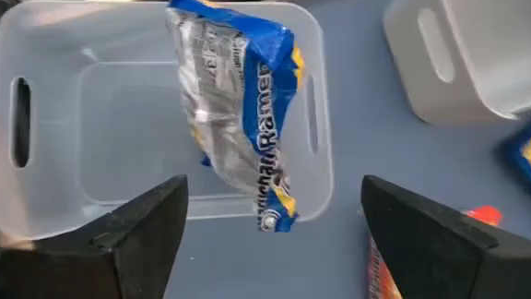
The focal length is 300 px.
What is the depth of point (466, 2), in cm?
30.7
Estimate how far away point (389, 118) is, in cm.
28.7
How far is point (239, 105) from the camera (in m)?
0.135
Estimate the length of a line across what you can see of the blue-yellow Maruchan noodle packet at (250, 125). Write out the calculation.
True size ≈ 12.1 cm
Opposite edges: (229, 10), (270, 231)
Size in the image = √((270 - 229)² + (231 - 10)²) = 225 px
